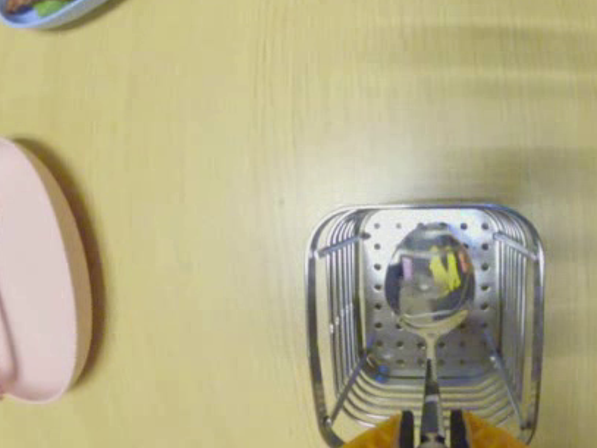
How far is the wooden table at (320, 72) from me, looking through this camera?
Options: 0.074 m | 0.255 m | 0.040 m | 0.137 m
0.255 m
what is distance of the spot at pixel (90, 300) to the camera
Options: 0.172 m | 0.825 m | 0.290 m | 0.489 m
0.290 m
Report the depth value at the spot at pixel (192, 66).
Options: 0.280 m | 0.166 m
0.280 m
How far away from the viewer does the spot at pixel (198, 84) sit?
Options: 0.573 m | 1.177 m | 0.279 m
0.279 m
